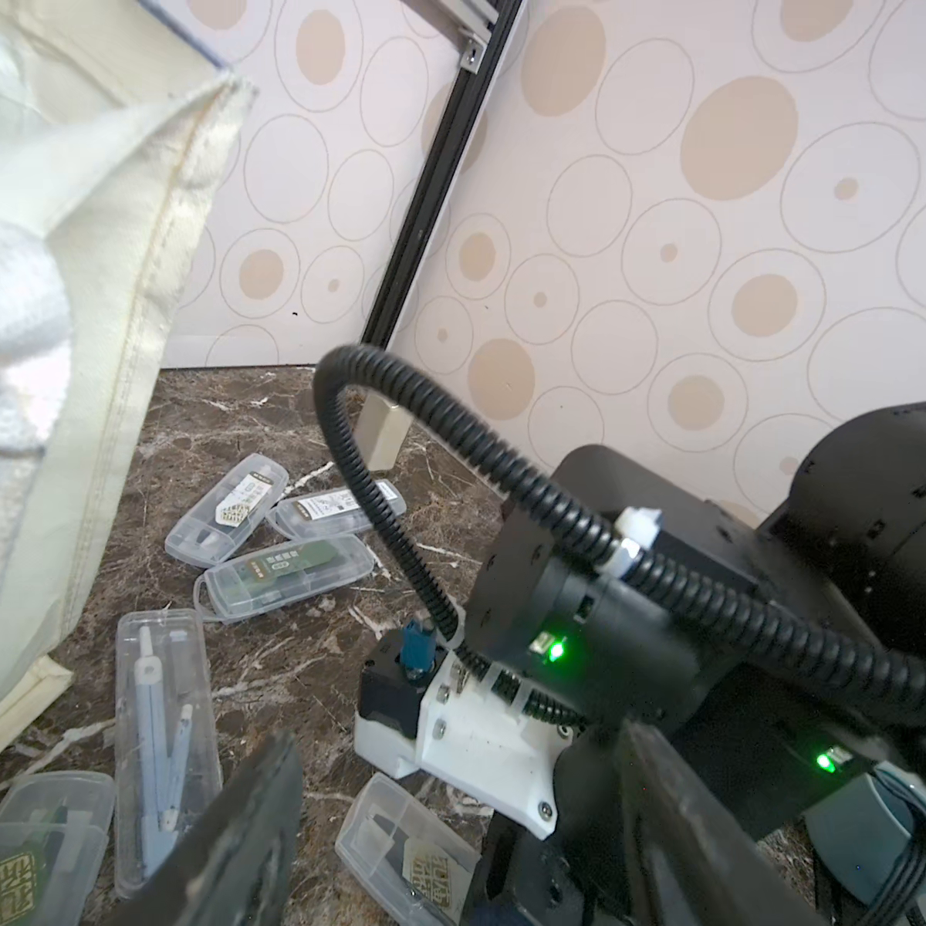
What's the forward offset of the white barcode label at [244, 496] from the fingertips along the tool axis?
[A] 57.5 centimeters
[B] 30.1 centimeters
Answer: [B] 30.1 centimeters
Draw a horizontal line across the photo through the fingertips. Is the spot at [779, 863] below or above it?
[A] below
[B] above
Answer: [A] below
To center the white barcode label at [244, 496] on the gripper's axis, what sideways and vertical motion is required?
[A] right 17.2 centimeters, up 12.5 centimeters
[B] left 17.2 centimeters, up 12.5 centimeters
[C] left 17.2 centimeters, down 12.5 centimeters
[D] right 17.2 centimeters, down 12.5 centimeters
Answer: [C] left 17.2 centimeters, down 12.5 centimeters
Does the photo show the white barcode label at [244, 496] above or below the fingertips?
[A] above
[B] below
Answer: [A] above
